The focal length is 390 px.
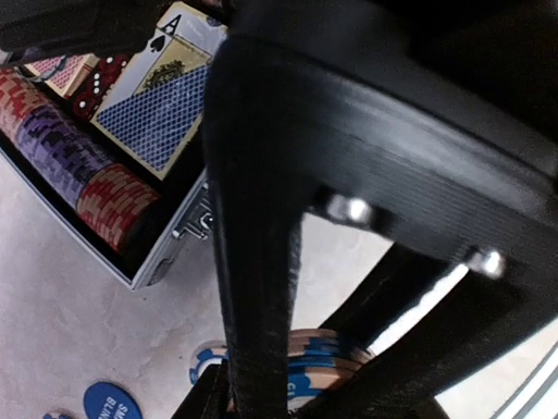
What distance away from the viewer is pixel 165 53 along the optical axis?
20.1 cm

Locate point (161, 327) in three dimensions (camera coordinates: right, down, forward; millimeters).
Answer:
(-73, 73, 225)

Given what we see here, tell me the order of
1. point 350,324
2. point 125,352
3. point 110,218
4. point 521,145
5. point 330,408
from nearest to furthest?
point 521,145
point 330,408
point 350,324
point 110,218
point 125,352

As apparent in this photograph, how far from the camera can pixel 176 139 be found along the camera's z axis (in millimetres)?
198

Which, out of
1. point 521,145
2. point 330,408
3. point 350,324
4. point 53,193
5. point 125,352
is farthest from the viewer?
point 125,352

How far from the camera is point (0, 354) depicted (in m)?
0.250

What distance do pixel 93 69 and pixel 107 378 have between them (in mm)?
206

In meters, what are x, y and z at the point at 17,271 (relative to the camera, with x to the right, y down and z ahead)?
(-0.200, 0.049, 0.246)

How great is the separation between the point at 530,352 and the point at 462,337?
19.9 cm

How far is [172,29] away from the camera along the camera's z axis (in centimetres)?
20.1

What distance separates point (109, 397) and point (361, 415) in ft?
0.753

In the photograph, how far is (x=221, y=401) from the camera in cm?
8.4

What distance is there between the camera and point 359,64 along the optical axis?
34 mm

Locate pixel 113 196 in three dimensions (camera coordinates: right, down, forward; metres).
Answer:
(-0.084, -0.006, 0.184)

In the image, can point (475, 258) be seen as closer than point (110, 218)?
Yes

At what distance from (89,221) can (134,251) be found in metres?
0.030

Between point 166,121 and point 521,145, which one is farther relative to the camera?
point 166,121

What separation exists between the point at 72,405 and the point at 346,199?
29.6 centimetres

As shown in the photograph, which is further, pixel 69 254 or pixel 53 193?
pixel 69 254

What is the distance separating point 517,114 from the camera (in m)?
0.035

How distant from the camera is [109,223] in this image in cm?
18.3

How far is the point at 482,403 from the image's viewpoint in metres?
0.193

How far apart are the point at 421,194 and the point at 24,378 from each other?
0.334 m
